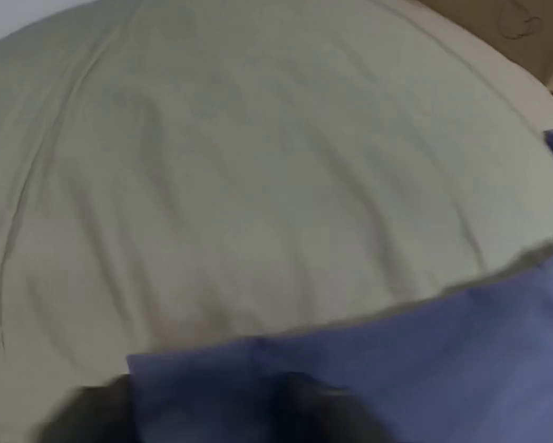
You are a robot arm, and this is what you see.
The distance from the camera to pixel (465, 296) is thirteen centimetres.
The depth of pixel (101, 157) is seventeen centimetres.
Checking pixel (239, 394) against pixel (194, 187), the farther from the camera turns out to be pixel (194, 187).
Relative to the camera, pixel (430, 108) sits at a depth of twenty-four centimetres.
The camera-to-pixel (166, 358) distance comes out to twelve centimetres.
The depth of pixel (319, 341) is fourteen centimetres.
